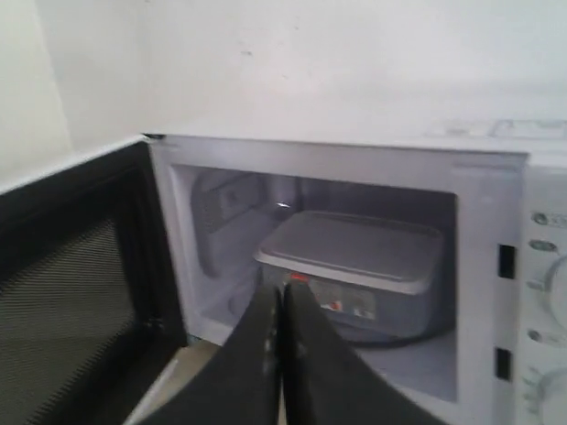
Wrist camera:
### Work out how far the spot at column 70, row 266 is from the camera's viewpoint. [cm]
Approximately 41.3 centimetres

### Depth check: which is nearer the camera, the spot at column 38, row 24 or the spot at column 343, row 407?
The spot at column 343, row 407

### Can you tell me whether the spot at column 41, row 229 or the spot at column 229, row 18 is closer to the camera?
The spot at column 41, row 229

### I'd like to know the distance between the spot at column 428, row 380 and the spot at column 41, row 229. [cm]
Approximately 35.0 centimetres

